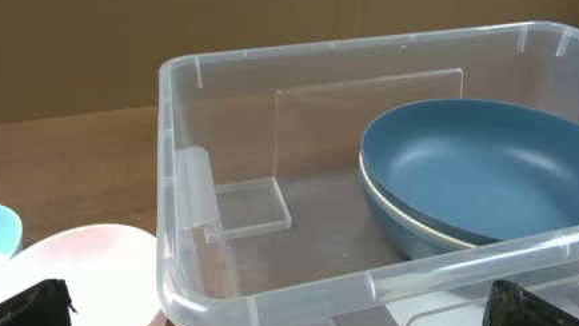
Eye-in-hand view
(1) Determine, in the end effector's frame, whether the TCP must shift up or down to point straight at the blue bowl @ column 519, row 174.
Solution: down
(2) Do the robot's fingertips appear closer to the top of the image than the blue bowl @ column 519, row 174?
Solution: no
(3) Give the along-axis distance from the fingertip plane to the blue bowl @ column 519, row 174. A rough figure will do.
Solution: 26 centimetres
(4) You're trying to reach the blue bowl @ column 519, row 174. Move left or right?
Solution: right
